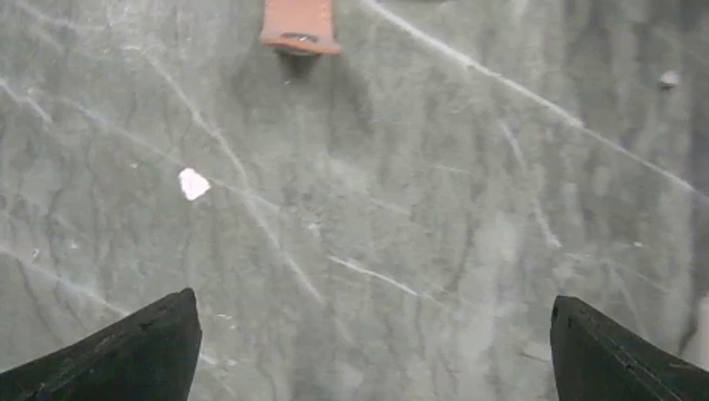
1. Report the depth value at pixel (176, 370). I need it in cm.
13.8 cm.
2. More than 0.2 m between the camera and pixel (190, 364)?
No.
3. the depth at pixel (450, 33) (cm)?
21.8 cm.
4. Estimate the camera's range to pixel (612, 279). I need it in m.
0.221 m.
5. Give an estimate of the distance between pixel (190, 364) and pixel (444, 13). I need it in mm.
136 mm.
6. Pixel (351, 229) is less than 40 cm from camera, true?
Yes.
